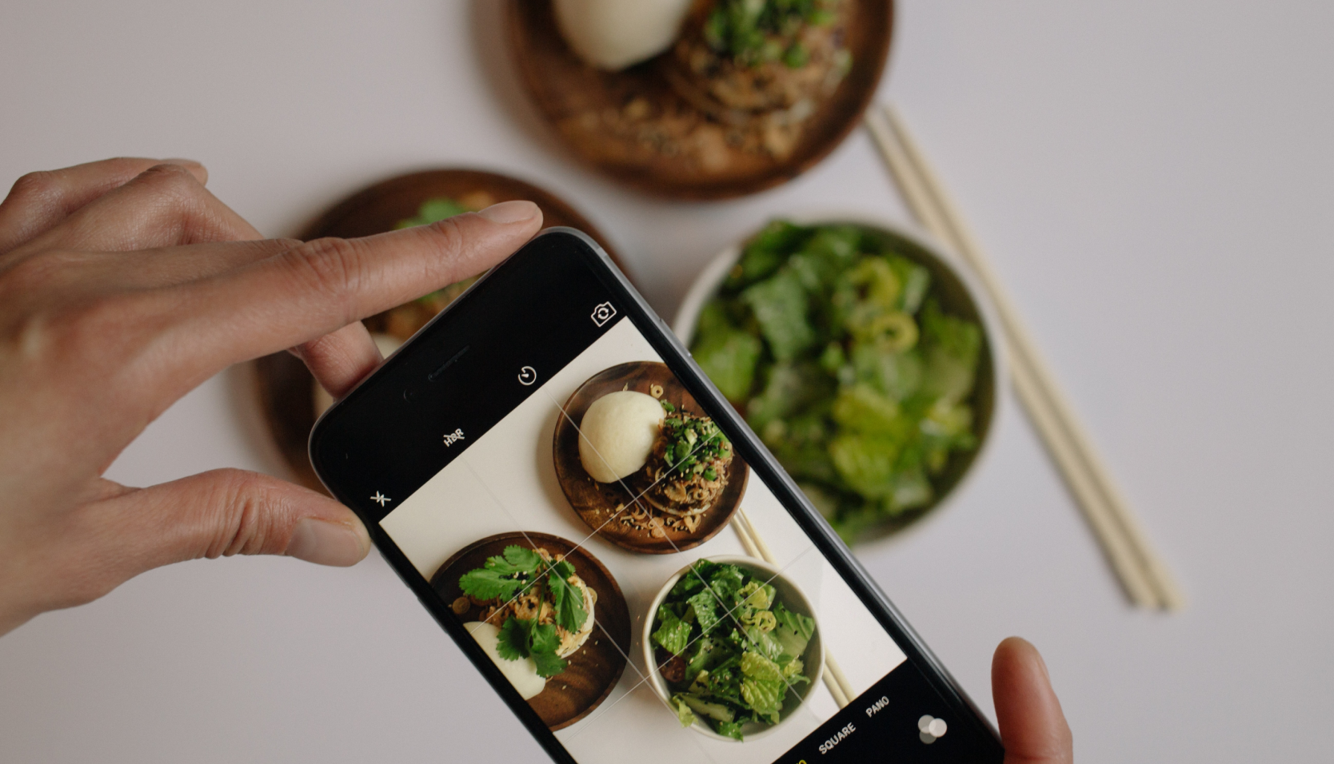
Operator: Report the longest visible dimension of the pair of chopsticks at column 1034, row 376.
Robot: about 209 mm
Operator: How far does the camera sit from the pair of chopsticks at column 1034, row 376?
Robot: about 311 mm
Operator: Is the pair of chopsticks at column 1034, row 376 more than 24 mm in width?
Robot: no
